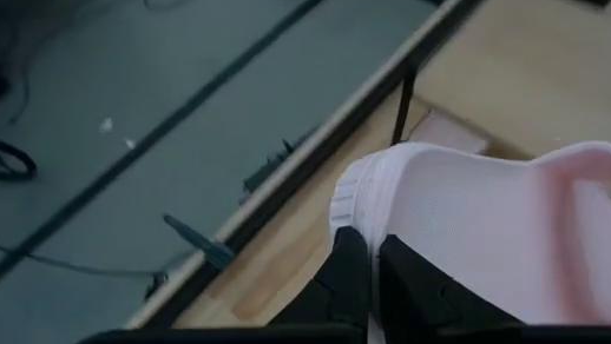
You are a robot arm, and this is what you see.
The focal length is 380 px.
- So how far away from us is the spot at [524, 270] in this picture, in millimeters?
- About 143 millimeters.
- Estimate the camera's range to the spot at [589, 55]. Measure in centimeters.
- About 33 centimeters.
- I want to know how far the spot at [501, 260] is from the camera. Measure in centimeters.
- About 14 centimeters.
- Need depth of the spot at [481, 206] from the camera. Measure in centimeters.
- About 14 centimeters.
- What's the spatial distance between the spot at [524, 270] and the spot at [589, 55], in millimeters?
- About 296 millimeters.
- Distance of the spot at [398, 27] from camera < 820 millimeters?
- No.
